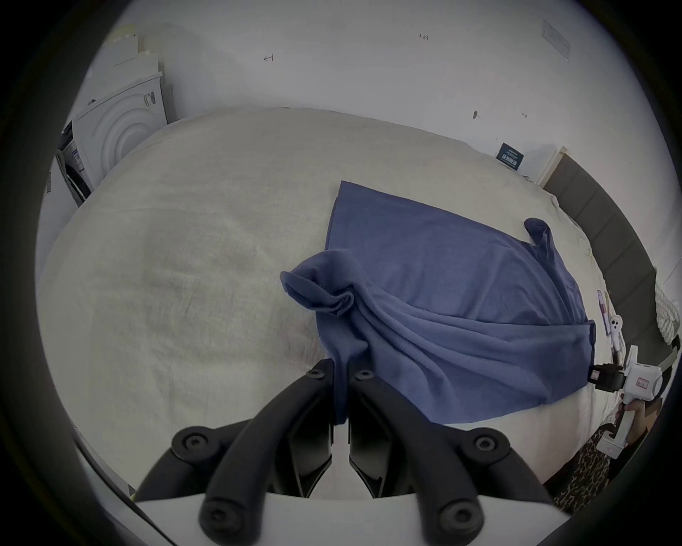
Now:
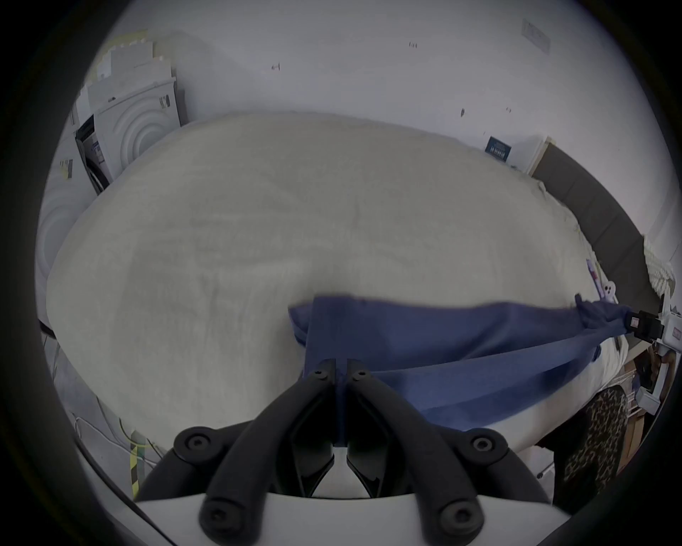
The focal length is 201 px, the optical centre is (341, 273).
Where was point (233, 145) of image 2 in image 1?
[207, 156]
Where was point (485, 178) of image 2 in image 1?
[502, 198]
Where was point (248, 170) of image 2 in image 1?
[213, 198]
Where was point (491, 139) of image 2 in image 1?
[504, 145]
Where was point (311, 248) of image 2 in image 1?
[279, 343]
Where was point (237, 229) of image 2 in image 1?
[190, 301]
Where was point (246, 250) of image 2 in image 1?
[199, 339]
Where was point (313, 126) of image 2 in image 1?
[304, 128]
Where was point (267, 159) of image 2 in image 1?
[238, 180]
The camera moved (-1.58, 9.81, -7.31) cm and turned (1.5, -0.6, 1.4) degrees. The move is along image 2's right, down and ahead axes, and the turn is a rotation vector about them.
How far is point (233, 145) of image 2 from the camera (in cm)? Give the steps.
Same point in image 1: (207, 156)
Lens distortion: too large to triangulate
Depth by eye ≈ 41.7 cm
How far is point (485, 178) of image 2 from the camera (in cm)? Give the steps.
Same point in image 1: (502, 198)
Lens distortion: too large to triangulate
Depth by eye ≈ 49.3 cm
